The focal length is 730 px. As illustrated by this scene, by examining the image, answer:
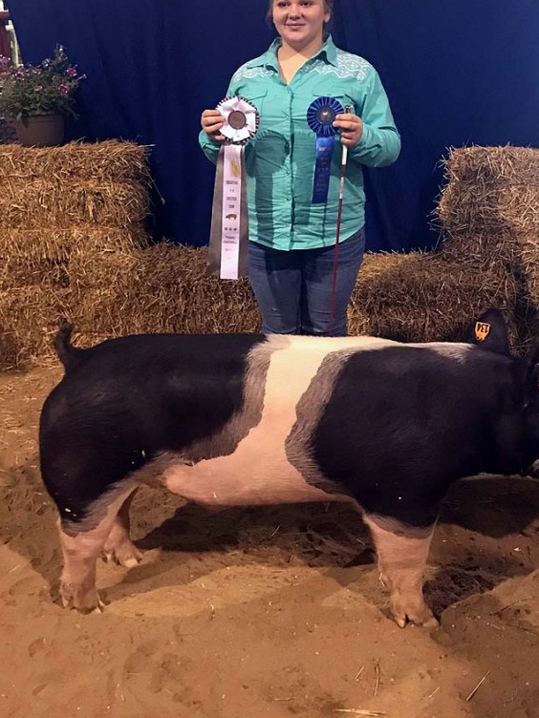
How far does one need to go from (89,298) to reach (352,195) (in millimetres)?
2030

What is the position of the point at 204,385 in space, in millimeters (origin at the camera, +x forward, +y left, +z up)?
(2159, 191, -76)

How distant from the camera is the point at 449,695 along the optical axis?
2.13m

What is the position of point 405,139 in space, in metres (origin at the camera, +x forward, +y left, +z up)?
(4.25, -0.80, 1.29)

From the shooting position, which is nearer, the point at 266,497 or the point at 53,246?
the point at 266,497

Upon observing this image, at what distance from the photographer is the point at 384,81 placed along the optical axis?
13.6 ft

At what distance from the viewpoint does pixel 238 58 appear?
4268 millimetres

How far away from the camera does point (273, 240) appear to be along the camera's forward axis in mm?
2738

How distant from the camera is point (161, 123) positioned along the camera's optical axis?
14.6 ft

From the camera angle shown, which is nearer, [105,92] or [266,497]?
[266,497]

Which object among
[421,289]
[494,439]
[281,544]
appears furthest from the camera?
[421,289]

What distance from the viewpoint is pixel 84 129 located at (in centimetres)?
454

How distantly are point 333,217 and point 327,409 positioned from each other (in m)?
0.87

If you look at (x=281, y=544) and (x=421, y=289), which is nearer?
(x=281, y=544)

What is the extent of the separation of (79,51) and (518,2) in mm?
2564

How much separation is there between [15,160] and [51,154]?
20 cm

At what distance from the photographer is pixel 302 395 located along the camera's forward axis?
7.12ft

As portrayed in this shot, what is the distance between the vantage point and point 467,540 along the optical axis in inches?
109

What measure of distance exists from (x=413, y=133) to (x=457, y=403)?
8.36ft

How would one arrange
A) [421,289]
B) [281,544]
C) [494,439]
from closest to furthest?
[494,439]
[281,544]
[421,289]

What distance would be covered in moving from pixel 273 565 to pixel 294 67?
5.89 ft

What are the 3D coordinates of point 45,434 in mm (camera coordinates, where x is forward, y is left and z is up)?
(2166, 666, -225)

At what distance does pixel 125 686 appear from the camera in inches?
84.7
